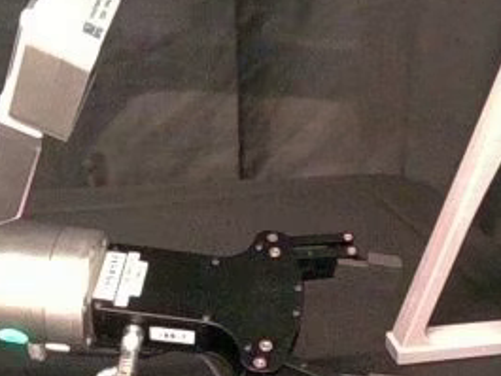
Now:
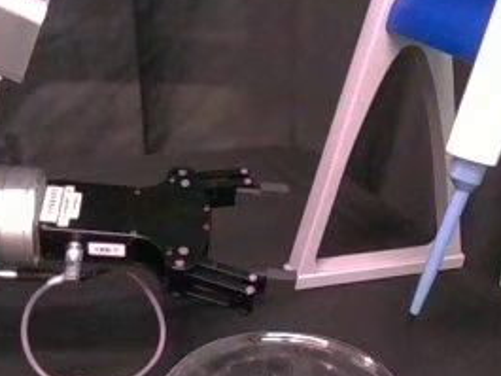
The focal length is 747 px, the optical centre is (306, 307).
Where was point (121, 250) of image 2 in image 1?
[190, 337]
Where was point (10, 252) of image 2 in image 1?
[56, 333]
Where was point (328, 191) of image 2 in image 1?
[448, 249]
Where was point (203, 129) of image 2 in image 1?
[305, 153]
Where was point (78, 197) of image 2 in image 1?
[143, 268]
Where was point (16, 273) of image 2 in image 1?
[68, 347]
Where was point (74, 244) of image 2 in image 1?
[133, 329]
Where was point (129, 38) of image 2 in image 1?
[230, 53]
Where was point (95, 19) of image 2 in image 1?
[194, 32]
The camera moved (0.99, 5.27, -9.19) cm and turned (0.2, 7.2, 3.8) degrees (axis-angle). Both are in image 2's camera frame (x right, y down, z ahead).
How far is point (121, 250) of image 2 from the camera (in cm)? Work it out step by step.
Match in image 1: (190, 337)
Lens distortion: small
With the camera's turn undone = (190, 337) rotated by (-0.2, -7.2, -3.8) degrees = (94, 351)
Shift in y = 351 − 250 = 101 px
Pixels from centre = 351 − 307 = 44 px
Depth = (focal length × move down − pixels from centre × move ahead) / shift = (747 × 5.27 − 44 × (-9.19)) / 101 = (3936.69 − (-404.36)) / 101 = 4341.05 / 101 = 43.0 cm
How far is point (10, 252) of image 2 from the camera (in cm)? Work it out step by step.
Match in image 1: (56, 333)
Lens distortion: small
With the camera's turn undone = (56, 333) rotated by (-0.2, -7.2, -3.8) degrees = (-51, 358)
Shift in y = 358 − 252 = 106 px
Pixels from centre = 358 − 307 = 51 px
Depth = (focal length × move down − pixels from centre × move ahead) / shift = (747 × 5.27 − 51 × (-9.19)) / 106 = (3936.69 − (-468.69)) / 106 = 4405.38 / 106 = 41.6 cm
